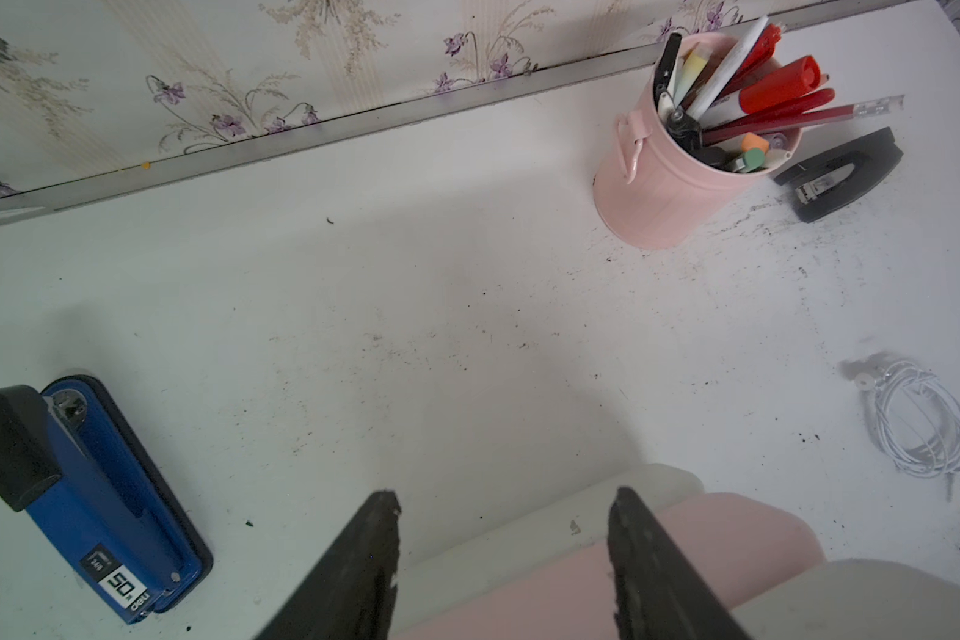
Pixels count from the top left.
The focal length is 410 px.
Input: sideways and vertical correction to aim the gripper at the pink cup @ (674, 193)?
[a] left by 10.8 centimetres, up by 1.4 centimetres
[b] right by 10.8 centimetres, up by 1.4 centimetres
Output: [b]
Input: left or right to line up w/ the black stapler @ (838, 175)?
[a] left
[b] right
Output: [b]
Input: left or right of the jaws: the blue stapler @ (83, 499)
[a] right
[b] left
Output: [b]
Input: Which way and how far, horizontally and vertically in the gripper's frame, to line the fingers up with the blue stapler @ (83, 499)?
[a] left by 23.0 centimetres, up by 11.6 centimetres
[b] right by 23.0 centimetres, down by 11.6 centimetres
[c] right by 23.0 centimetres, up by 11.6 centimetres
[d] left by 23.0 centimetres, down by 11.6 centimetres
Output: [d]
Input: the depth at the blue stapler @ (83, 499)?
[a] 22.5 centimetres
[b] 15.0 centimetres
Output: [a]
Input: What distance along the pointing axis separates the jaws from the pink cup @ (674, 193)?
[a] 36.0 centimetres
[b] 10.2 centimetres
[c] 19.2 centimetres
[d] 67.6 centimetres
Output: [c]
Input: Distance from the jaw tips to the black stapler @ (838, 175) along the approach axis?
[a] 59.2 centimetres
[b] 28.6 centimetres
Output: [b]
